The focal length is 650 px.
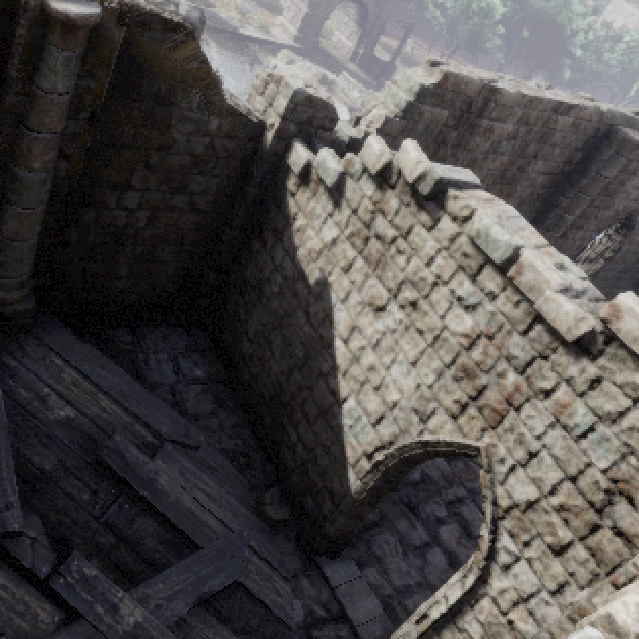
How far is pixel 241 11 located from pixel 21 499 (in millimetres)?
43665

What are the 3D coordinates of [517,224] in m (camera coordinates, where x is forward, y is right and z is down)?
(8.79, 2.56, -1.28)

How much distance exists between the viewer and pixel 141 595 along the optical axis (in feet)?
30.5

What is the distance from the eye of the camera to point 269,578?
10.9 m

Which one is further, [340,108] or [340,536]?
[340,108]

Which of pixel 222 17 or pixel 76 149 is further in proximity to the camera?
pixel 222 17

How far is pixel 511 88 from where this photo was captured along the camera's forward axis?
47.2 feet

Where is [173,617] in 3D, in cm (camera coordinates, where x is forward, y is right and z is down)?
(934, -210, 416)

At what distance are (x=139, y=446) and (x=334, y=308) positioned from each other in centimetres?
413

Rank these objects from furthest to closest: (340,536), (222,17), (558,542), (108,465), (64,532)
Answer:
1. (222,17)
2. (340,536)
3. (108,465)
4. (64,532)
5. (558,542)

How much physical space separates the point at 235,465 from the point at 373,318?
407 centimetres

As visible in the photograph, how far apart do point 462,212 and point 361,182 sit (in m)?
2.10

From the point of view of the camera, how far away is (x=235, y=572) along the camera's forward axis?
10.4m

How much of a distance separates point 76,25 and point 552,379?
7.48m

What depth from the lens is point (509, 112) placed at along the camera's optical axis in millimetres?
14846

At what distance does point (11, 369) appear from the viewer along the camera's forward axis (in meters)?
10.7

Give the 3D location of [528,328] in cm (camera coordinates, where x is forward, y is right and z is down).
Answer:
(836, 252, 7)

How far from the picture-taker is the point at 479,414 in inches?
355

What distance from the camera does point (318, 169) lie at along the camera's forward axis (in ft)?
36.4

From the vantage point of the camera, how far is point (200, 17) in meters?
9.86

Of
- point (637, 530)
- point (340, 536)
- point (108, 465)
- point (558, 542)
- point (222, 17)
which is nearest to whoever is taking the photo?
point (637, 530)

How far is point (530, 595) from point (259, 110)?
8917mm

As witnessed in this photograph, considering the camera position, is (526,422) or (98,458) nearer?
(526,422)
